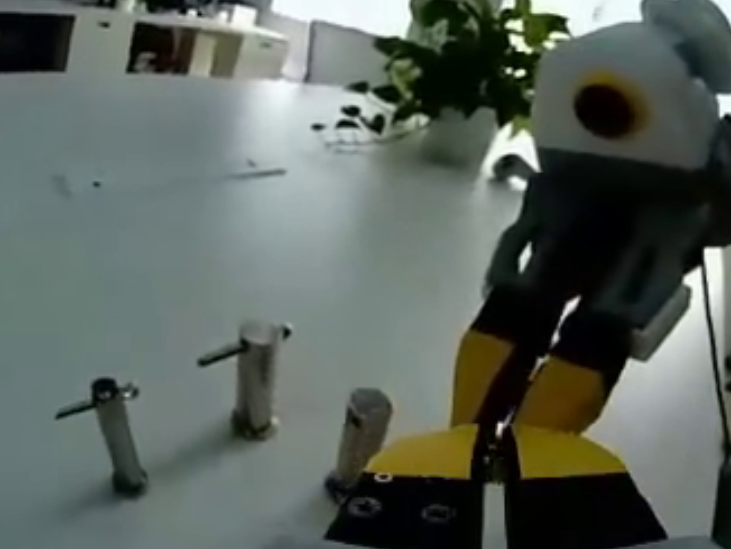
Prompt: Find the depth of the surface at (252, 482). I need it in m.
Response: 0.219m.

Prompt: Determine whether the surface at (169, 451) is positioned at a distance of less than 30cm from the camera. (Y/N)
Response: Y.

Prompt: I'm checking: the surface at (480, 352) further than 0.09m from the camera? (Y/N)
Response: Y.

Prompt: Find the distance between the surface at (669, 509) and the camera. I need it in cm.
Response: 23.3cm.

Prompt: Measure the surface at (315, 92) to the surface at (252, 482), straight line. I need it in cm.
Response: 115.1cm.

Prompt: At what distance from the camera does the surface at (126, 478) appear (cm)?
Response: 18.6cm.

